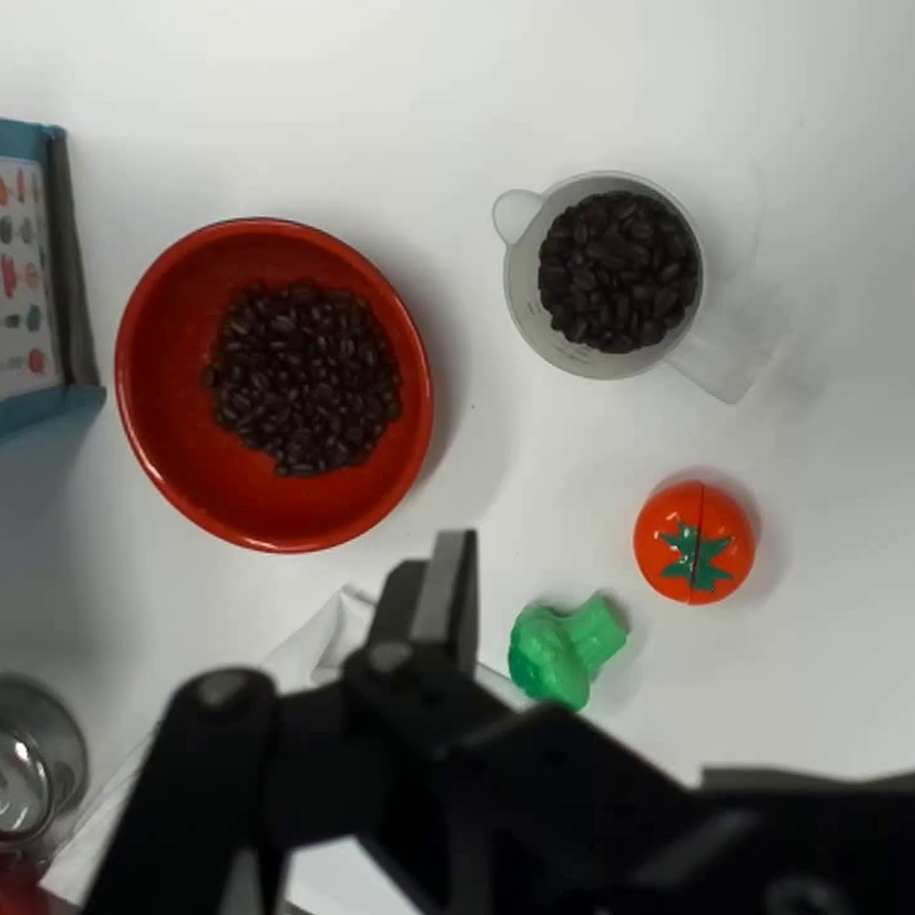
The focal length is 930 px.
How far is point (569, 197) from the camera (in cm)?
38.7
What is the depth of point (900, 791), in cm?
9.7
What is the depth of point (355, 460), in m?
0.498
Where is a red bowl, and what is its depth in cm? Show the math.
Position in the image: (165, 380)
Opposite edges: (274, 220), (274, 552)
Size in pixels = 552 − 220 = 332 px
Real size ≈ 16.1 cm
Distance from the camera = focal length × real size ÷ size in pixels = 930 × 16.1 ÷ 332 = 45.1 cm
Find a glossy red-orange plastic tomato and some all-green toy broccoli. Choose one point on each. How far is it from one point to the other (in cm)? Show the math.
Glossy red-orange plastic tomato: at (669, 534), depth ≈ 43.9 cm
All-green toy broccoli: at (550, 655), depth ≈ 46.0 cm
Offset across the image ≈ 8.3 cm
Depth offset = 46.0 − 43.9 = 2.1 cm
Distance = √(offset across the image² + depth offset²) = √(8.3² + 2.1²) = 8.6 cm
